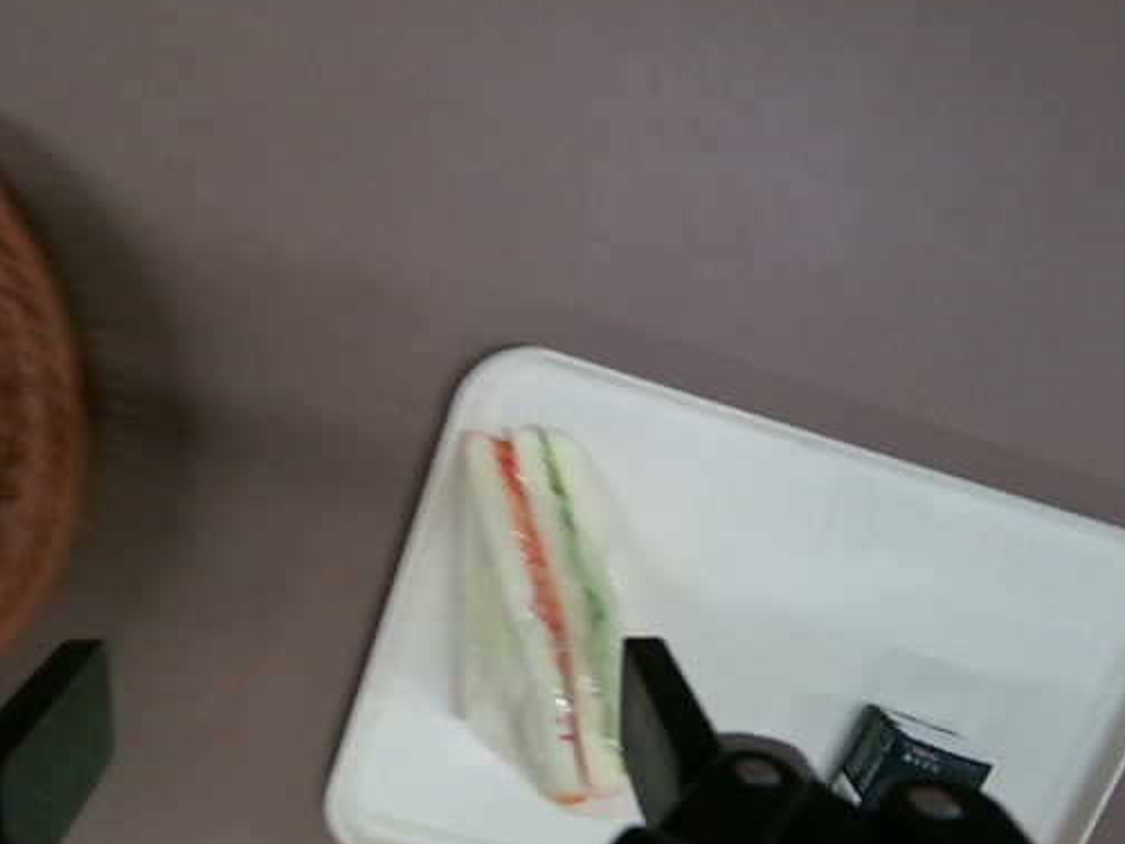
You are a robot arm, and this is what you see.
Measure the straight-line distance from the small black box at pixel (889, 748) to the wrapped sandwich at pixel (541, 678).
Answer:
16.8 centimeters
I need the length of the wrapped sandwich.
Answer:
16.5 centimeters
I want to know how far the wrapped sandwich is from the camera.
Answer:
39.2 centimeters
